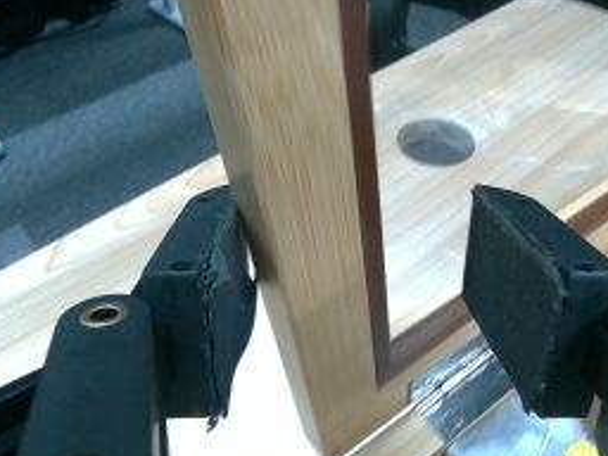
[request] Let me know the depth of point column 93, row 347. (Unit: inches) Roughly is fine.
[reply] 3
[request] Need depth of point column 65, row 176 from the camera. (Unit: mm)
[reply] 1352
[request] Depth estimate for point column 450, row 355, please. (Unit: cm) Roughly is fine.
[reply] 14
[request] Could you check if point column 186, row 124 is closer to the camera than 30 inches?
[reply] nope
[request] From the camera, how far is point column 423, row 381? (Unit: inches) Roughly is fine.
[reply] 5
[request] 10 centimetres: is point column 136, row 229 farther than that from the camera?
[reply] yep
